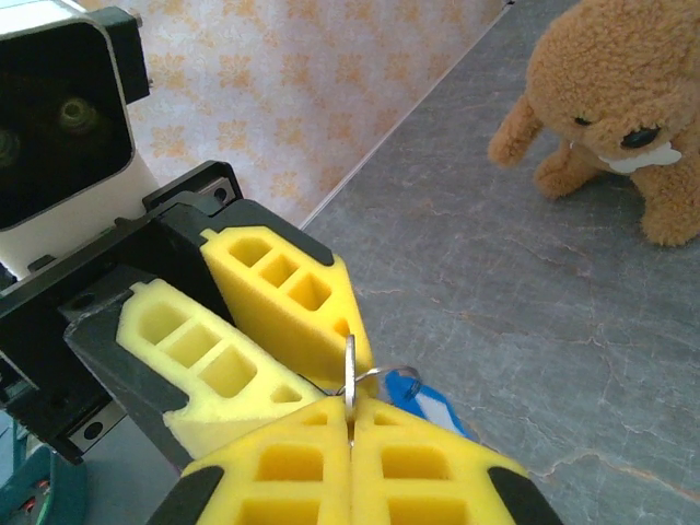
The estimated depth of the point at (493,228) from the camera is 49.5 centimetres.
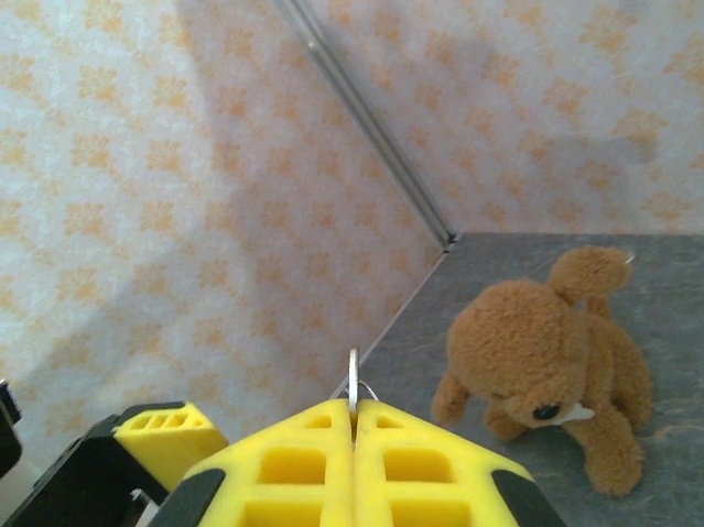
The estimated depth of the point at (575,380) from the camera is 33.5 centimetres.
